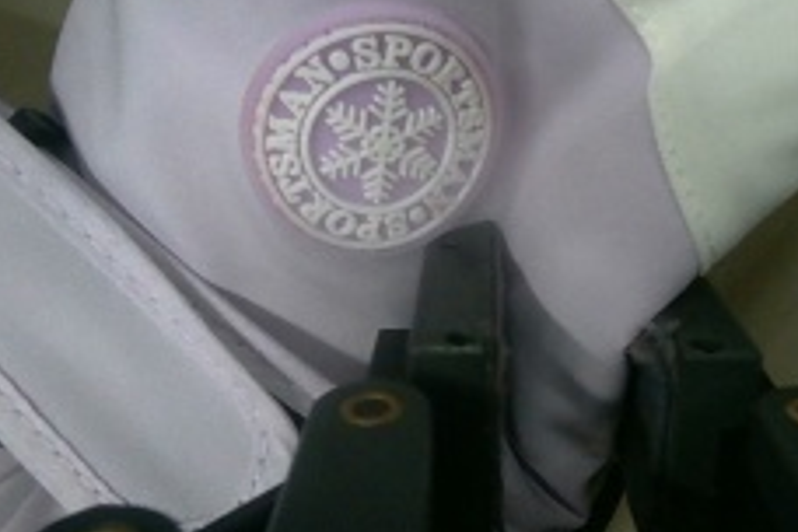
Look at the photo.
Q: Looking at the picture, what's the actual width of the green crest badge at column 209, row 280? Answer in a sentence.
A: There isn't a green crest badge in this view.
Q: At which pixel can you see a snowflake badge, and how far away, in centimetres?
A: column 379, row 152, 8.5 cm
